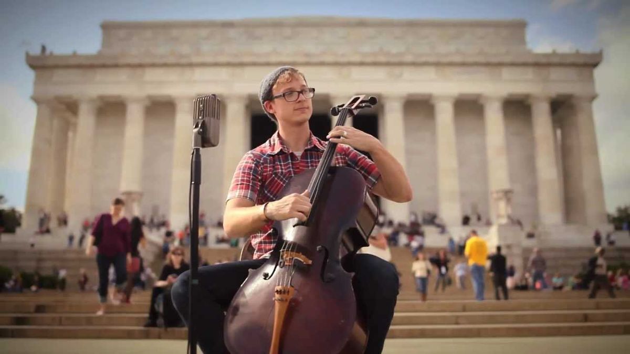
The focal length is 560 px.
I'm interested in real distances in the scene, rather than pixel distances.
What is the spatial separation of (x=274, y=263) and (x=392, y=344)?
226 inches

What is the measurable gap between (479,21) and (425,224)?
62.8 ft

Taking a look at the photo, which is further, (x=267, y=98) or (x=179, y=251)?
(x=179, y=251)

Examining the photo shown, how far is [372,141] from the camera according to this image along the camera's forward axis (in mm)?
3344

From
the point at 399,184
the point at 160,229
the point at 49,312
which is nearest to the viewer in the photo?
the point at 399,184

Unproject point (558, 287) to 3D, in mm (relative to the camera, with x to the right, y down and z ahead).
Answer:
(10120, 4575, 23172)

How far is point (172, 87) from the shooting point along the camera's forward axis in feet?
146

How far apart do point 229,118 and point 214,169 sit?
198 inches

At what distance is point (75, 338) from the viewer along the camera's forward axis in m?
9.30

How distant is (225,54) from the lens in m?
44.1

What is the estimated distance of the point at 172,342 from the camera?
27.2 feet

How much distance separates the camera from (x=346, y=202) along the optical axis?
3107mm

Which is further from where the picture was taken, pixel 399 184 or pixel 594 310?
pixel 594 310

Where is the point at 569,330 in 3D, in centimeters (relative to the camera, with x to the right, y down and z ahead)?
(442, 268, 971)

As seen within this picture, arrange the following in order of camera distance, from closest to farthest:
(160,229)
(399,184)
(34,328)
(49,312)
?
1. (399,184)
2. (34,328)
3. (49,312)
4. (160,229)

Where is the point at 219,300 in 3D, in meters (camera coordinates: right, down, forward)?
(-0.57, 0.74, 3.36)

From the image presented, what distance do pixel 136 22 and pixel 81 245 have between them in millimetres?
22743

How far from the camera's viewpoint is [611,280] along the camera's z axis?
22625 millimetres

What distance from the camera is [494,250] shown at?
82.8 feet

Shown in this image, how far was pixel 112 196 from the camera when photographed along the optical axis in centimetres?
4631

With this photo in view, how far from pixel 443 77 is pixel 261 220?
43.6 metres

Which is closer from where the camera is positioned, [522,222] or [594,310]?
[594,310]

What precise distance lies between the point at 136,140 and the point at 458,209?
84.8ft
